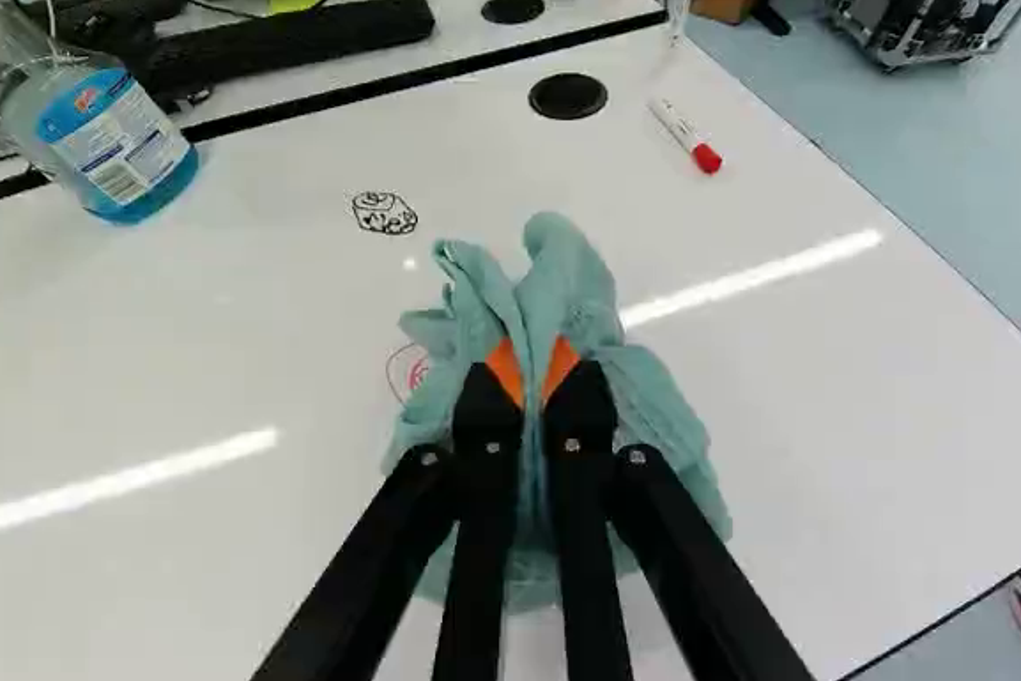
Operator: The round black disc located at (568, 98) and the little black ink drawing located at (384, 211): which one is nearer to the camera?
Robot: Looking at the round black disc located at (568, 98) and the little black ink drawing located at (384, 211), what sits nearer the lens is the little black ink drawing.
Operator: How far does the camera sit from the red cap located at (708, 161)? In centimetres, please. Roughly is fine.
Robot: From the lens, the red cap located at (708, 161) is about 39 cm away.
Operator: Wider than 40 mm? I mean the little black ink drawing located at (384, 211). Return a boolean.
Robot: true
